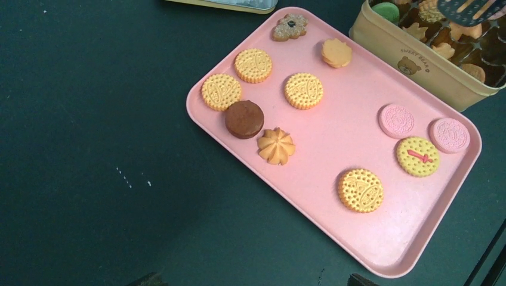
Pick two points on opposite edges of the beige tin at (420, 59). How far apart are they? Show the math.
Real size ≈ 17.0 cm
Edges: (354, 23), (487, 96)
Size in pixels = √((487 - 354)² + (96 - 23)²) = 152 px
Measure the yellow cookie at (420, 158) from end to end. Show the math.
Real size ≈ 4.8 cm
Edges: (402, 140), (433, 171)
Size in pixels = √((433 - 402)² + (171 - 140)²) = 44 px
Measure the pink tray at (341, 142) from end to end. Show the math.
Real size ≈ 30.6 cm
Edges: (240, 44), (443, 215)
Size in pixels = √((443 - 240)² + (215 - 44)²) = 265 px
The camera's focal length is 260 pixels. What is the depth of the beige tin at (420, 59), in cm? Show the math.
Depth = focal length × real size / size in pixels = 260 × 17.0 / 152 = 29.1 cm
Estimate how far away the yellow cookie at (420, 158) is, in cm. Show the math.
Depth = focal length × real size / size in pixels = 260 × 4.8 / 44 = 28.4 cm
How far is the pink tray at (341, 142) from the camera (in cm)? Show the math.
Depth = focal length × real size / size in pixels = 260 × 30.6 / 265 = 30.0 cm
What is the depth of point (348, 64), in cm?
33.9
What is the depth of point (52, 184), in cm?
28.1
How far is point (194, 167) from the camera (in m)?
0.292
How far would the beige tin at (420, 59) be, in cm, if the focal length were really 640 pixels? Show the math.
Depth = focal length × real size / size in pixels = 640 × 17.0 / 152 = 71.6 cm
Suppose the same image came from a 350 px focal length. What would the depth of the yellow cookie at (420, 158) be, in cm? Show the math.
Depth = focal length × real size / size in pixels = 350 × 4.8 / 44 = 38.2 cm
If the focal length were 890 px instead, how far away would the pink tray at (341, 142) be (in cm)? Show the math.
Depth = focal length × real size / size in pixels = 890 × 30.6 / 265 = 102.8 cm
